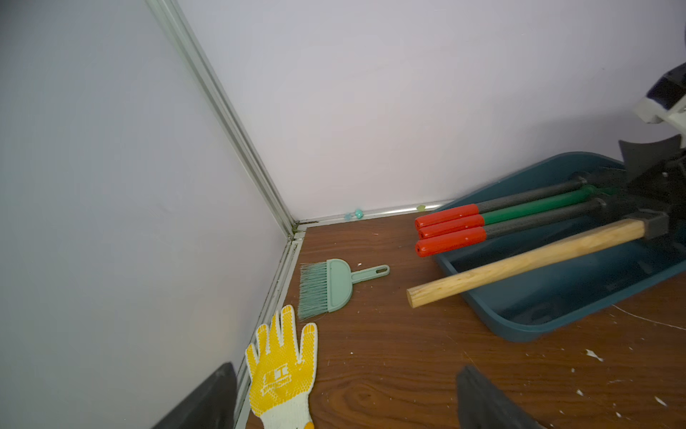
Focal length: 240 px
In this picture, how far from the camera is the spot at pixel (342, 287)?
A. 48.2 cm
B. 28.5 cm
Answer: A
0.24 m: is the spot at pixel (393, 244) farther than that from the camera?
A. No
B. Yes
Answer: B
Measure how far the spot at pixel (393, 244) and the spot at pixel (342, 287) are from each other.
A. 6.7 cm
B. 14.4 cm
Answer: B
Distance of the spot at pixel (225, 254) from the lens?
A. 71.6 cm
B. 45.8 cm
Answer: B
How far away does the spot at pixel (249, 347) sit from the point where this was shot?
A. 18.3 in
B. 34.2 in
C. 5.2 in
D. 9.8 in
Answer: A
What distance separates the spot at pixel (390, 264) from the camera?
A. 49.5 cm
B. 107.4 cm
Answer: A
